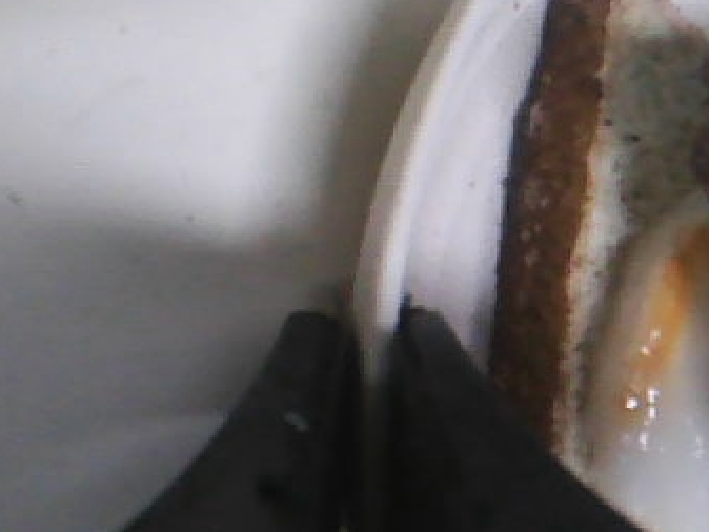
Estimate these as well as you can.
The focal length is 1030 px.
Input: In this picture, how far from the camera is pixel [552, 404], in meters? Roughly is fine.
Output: ~0.15 meters
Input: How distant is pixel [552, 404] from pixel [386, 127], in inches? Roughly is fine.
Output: ~2 inches
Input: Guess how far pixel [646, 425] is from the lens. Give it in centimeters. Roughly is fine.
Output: ~16 centimeters
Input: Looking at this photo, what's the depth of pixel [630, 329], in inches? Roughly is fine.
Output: ~6 inches
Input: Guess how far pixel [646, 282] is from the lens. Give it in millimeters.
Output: ~155 millimeters
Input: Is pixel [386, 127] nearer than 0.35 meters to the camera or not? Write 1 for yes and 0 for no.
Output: 1
